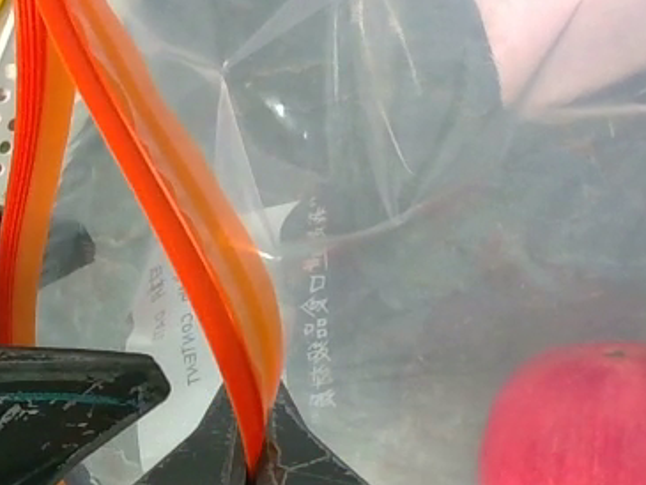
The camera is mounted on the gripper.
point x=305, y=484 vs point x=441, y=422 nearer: Point x=305, y=484
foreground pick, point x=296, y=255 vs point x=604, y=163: Point x=604, y=163
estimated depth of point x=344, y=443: 337 mm
